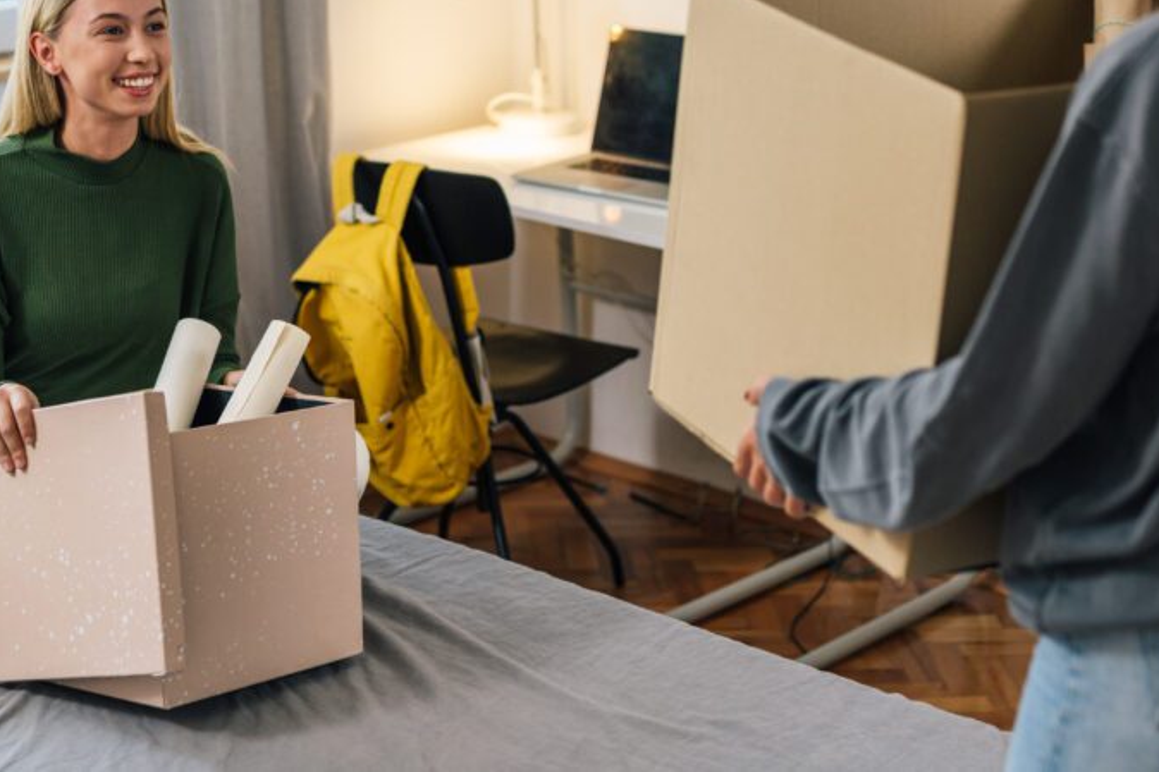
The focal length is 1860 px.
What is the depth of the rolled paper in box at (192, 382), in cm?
209.0
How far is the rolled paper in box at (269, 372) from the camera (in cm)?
205.9
